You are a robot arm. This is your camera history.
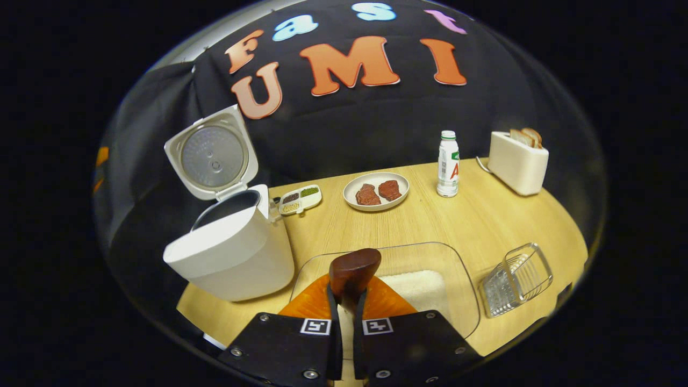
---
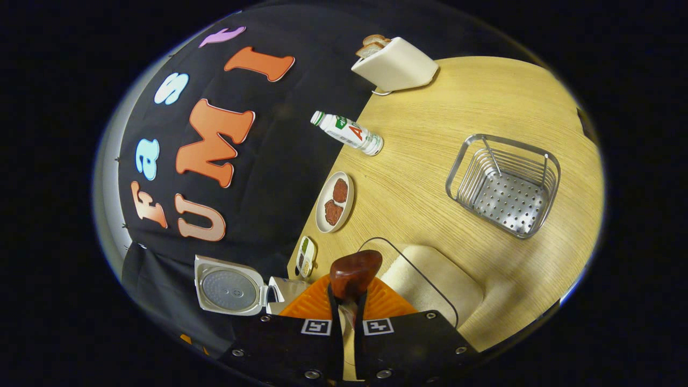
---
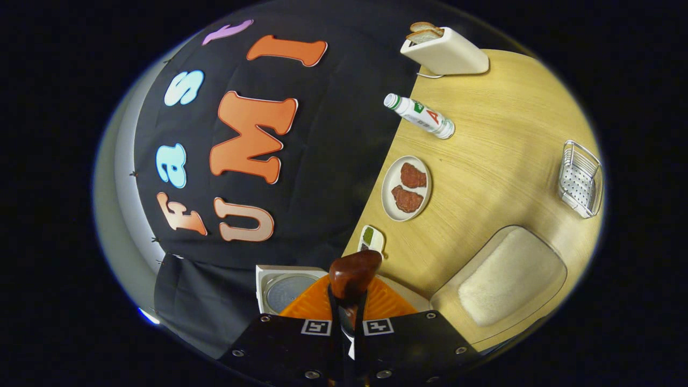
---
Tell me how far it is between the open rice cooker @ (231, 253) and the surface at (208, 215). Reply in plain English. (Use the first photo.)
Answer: Going straight from the open rice cooker @ (231, 253) to the surface at (208, 215) covers 28.2 cm.
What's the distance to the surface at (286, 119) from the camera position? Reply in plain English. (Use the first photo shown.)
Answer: Measured from the camera, the surface at (286, 119) is 67.2 cm away.
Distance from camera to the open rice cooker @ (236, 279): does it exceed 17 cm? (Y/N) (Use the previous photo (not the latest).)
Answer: Y
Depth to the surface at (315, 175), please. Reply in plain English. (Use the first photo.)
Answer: The surface at (315, 175) lies at roughly 84.6 cm from the camera.
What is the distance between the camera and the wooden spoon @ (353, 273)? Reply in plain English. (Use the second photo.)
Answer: Relative to the camera, the wooden spoon @ (353, 273) sits at a depth of 9.5 cm.
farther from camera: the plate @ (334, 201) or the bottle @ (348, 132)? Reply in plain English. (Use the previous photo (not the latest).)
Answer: For the plate @ (334, 201) versus the bottle @ (348, 132), the deeper object is the plate.
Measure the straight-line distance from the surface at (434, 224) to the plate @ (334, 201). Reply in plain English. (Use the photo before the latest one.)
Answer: Measured point to point, the surface at (434, 224) and the plate @ (334, 201) are 35.7 cm apart.
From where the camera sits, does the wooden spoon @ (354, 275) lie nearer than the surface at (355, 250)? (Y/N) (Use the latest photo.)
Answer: Y
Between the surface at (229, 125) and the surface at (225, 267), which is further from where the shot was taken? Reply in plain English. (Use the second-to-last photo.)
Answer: Checking the surface at (225, 267) against the surface at (229, 125), the farther from the camera turns out to be the surface at (229, 125).
